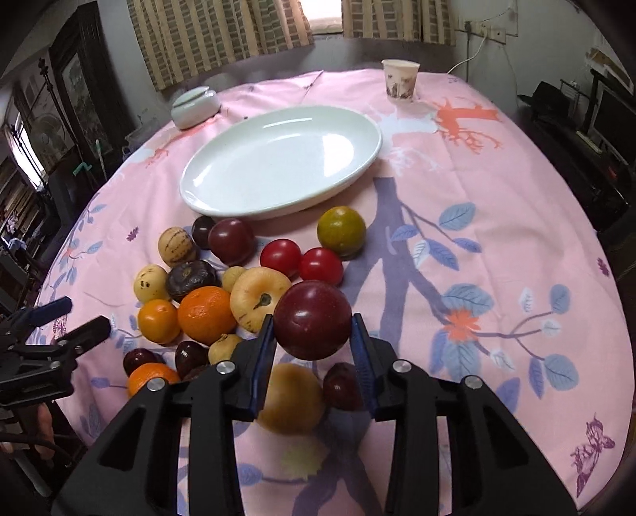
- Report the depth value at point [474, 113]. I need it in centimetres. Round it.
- It's roughly 31cm from the lens.
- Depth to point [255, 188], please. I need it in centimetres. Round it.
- The camera is 27cm from point [255, 188].
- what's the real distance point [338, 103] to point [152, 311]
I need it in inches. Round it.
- It comes to 18in.
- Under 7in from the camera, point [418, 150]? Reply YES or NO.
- NO
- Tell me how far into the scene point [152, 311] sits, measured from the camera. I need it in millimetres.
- 161mm from the camera.
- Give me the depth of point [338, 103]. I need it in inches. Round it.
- Roughly 16in.
